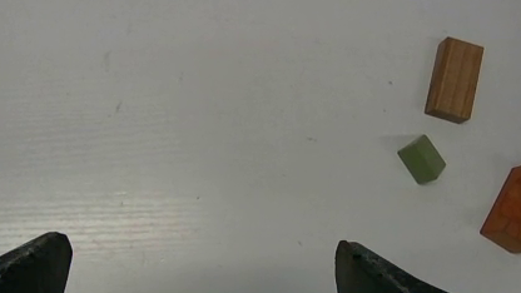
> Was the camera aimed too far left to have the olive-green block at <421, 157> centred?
yes
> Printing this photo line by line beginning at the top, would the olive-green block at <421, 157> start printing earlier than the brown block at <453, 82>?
no
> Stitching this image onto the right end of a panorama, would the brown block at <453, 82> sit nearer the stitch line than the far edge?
no
